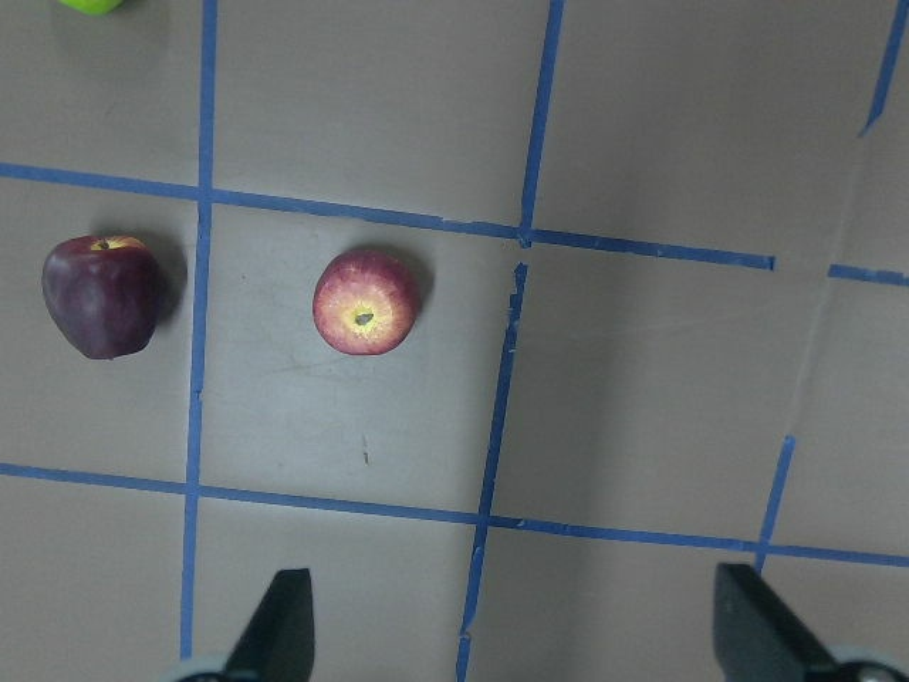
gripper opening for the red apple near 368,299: 7 centimeters
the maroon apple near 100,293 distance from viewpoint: 44 centimeters
